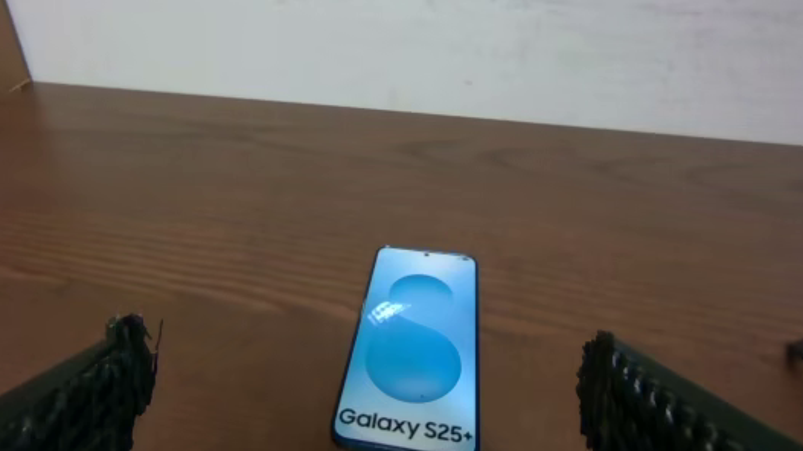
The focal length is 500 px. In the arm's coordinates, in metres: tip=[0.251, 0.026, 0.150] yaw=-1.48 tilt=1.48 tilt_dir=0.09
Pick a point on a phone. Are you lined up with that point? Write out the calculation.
Phone: pixel (404, 416)
Where the gripper would land if it went straight down: below the picture
Gap right in the picture ≈ 0.025 m
Gap up in the picture ≈ 0.092 m
Picture right, in the arm's axes = (cos(yaw), sin(yaw)) = (cos(-1.48), sin(-1.48)) = (0.091, -0.996)
Picture up, in the arm's axes = (-sin(yaw), cos(yaw)) = (0.996, 0.091)
Move = gap right · picture right + gap up · picture up = 0.025 · (0.091, -0.996) + 0.092 · (0.996, 0.091) = (0.094, -0.017) m
New position = tip + move = (0.251, 0.026) + (0.094, -0.017) = (0.345, 0.009) m
Length of the move = √(0.094² + (-0.017)²) = 0.096 m
Lined up (within 0.02 m)? 0.096 ≥ 0.02, so no
